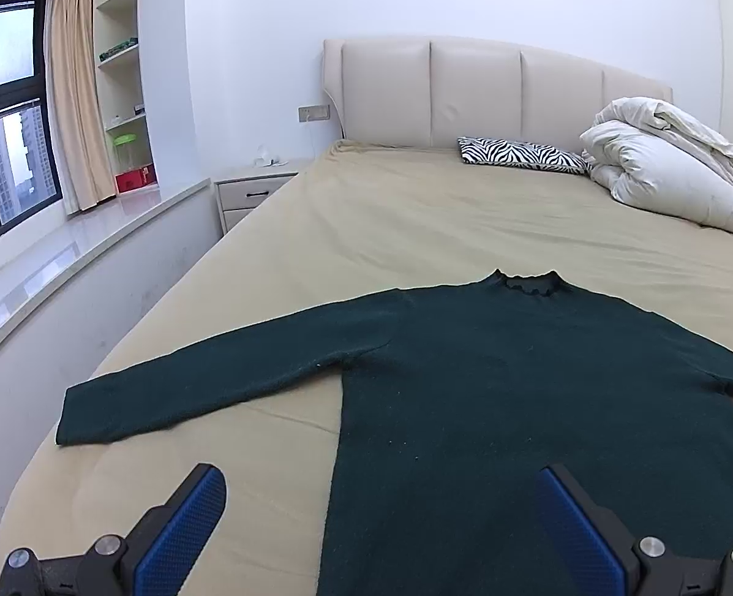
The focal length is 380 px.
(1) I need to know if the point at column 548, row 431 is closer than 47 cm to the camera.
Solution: yes
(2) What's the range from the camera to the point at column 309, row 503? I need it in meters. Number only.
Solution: 0.279
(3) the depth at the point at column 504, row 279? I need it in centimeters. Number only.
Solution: 59.6
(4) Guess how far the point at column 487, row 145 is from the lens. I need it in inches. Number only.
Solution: 65.4
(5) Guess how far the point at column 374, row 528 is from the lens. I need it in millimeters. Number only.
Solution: 255
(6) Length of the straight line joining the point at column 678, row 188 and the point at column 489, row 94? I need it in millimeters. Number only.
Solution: 1130
